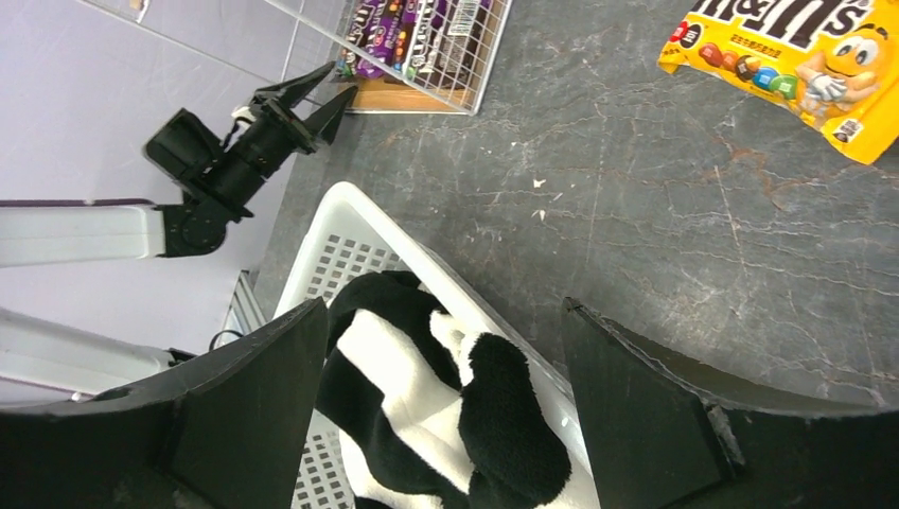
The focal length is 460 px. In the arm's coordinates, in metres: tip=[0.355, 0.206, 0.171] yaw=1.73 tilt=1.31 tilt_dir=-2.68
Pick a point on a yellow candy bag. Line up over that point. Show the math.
Yellow candy bag: at (804, 52)
Going straight down, the gripper lands at: (658, 342)
Error right in the image ≈ 0.093 m
Error up in the image ≈ 0.118 m
Image right, in the arm's axes = (cos(yaw), sin(yaw)) = (cos(1.73), sin(1.73)) = (-0.159, 0.987)
Image up, in the arm's axes = (-sin(yaw), cos(yaw)) = (-0.987, -0.159)
Move = error right × image right + error up × image up = 0.093 × (-0.159, 0.987) + 0.118 × (-0.987, -0.159) = (-0.131, 0.073) m
Target = tip + move = (0.355, 0.206) + (-0.131, 0.073) = (0.224, 0.279) m
Distance to move = √((-0.131)² + 0.073²) = 0.150 m
Already lined up (within 0.02 m)? 0.150 ≥ 0.02, so no
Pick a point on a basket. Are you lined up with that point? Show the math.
Basket: at (357, 243)
Going straight down, the gripper lands at: (658, 342)
Error right in the image ≈ -0.212 m
Error up in the image ≈ 0.094 m
Image right, in the arm's axes = (cos(yaw), sin(yaw)) = (cos(1.73), sin(1.73)) = (-0.159, 0.987)
Image up, in the arm's axes = (-sin(yaw), cos(yaw)) = (-0.987, -0.159)
Move = error right × image right + error up × image up = -0.212 × (-0.159, 0.987) + 0.094 × (-0.987, -0.159) = (-0.059, -0.224) m
Target = tip + move = (0.355, 0.206) + (-0.059, -0.224) = (0.296, -0.018) m
Distance to move = √((-0.059)² + (-0.224)²) = 0.232 m
Lined up (within 0.02 m)? 0.232 ≥ 0.02, so no
